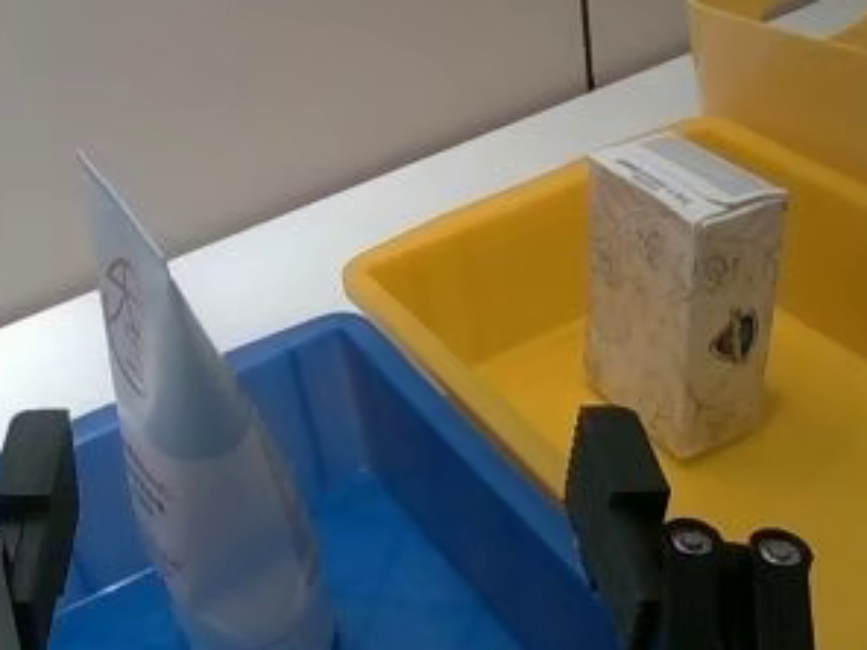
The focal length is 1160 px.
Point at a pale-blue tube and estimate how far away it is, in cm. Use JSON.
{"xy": [200, 481], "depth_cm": 27.3}
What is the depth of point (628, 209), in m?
0.364
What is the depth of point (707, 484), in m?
0.377
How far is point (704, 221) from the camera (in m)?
0.331
